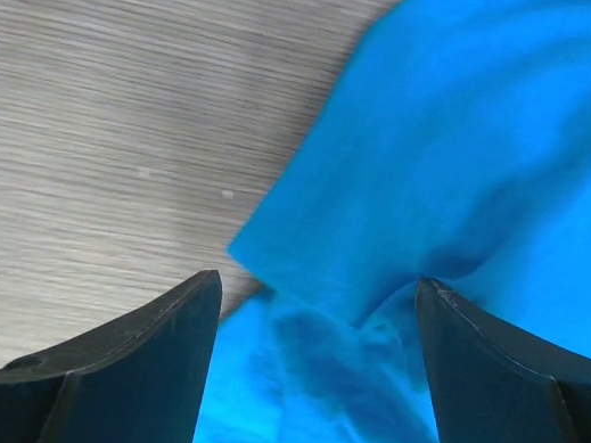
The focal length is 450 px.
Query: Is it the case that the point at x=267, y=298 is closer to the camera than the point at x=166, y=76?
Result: No
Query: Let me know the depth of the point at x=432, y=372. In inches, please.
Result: 4.9
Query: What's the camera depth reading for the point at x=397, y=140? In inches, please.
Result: 6.4
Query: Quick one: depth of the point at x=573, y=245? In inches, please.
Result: 6.4
